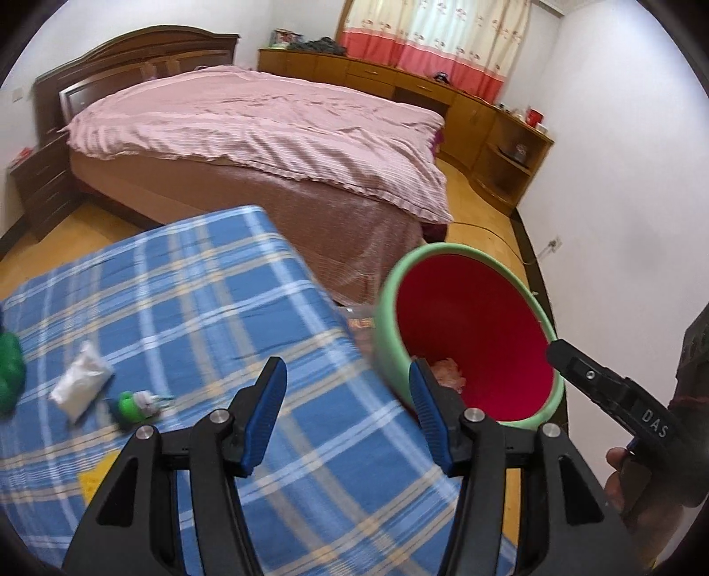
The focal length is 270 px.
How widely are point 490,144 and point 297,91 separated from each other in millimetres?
1688

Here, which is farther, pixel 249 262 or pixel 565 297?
pixel 565 297

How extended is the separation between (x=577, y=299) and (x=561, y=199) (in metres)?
0.74

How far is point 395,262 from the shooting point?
0.70 metres

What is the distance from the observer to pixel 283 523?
0.13m

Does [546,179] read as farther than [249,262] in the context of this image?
Yes

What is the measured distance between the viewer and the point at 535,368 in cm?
29.3

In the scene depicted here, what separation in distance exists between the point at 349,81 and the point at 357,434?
10.236 feet

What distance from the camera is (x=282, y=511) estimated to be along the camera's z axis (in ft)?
0.46

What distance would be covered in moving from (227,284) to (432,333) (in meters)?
0.33

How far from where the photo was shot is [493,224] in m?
1.81

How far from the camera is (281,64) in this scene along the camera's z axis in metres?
2.22

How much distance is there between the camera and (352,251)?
0.70 meters

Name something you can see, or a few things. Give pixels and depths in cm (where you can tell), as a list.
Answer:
- tabletop (177,284): 24.1 cm
- small white packet (80,383)
- yellow scrap (95,481)
- pink-covered bed (266,129): 69.9 cm

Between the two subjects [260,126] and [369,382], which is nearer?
[369,382]

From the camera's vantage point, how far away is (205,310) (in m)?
0.23

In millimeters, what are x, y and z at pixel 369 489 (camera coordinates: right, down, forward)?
(14, 146, 164)

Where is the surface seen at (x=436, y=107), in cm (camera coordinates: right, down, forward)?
(87.0, -190.2, 220.8)
